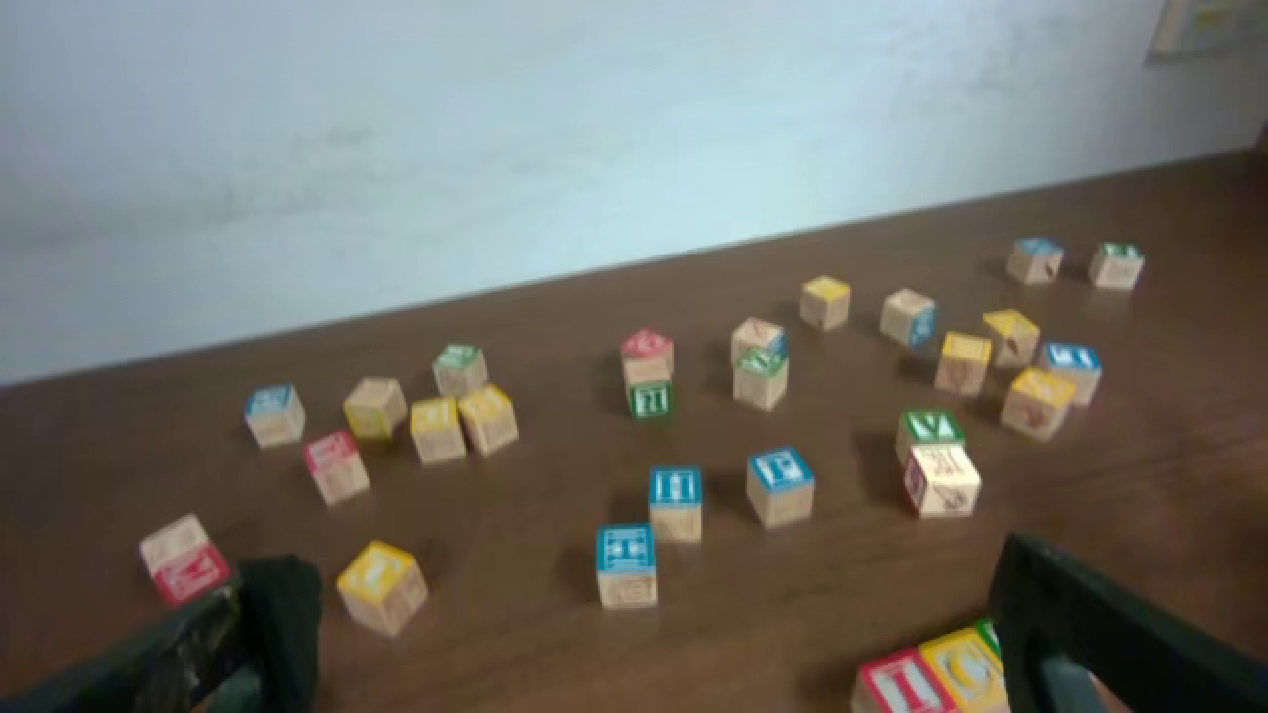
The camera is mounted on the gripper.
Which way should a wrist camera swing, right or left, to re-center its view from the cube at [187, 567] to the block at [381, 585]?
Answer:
Right.
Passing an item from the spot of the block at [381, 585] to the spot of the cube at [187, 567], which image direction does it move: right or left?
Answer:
Left.
